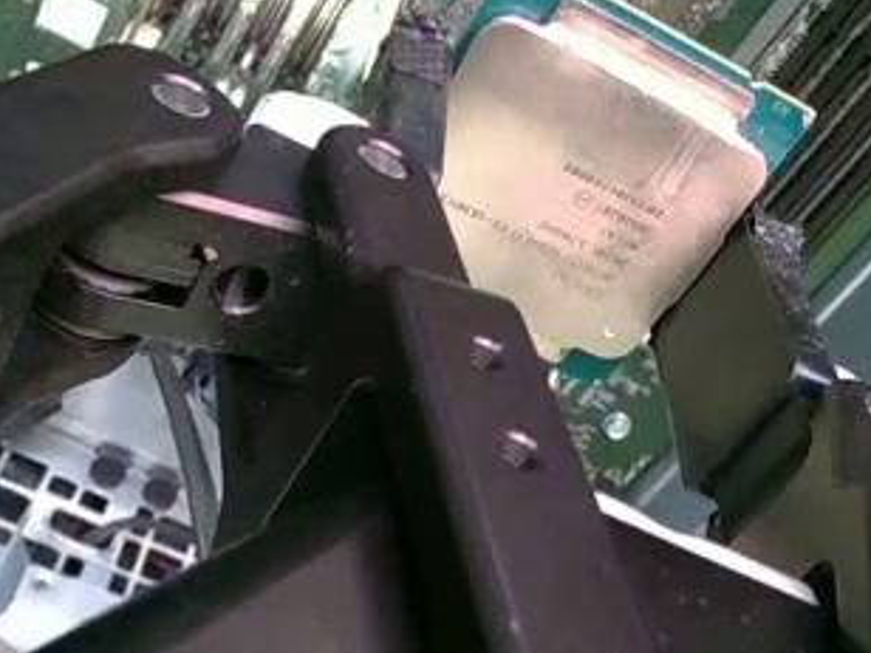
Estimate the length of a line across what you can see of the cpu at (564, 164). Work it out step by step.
Real span ≈ 4.2 cm
Opposite edges: (445, 96), (715, 251)
Apparent span = √((715 − 445)² + (251 − 96)²) = 311 px
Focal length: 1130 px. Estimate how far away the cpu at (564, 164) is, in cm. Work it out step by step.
Depth = focal length × real span / apparent span = 1130 × 4.2 / 311 = 15.3 cm
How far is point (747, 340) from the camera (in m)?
0.137
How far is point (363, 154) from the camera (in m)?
0.110
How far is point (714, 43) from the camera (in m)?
0.246
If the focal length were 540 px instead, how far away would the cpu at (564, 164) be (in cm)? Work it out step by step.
Depth = focal length × real span / apparent span = 540 × 4.2 / 311 = 7.3 cm
